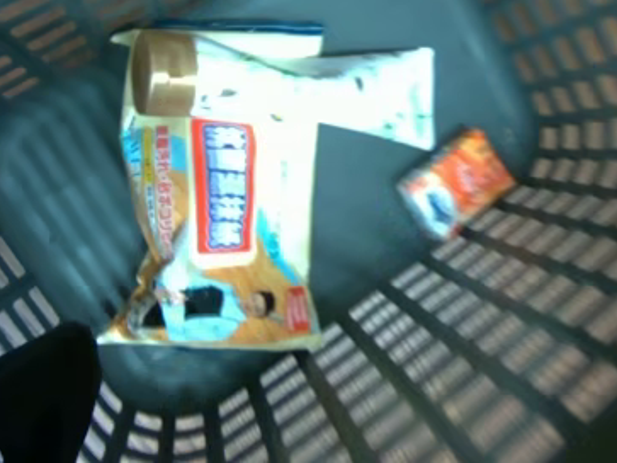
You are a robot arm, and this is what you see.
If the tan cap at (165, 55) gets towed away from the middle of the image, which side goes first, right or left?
left
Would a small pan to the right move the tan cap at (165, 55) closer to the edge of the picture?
yes
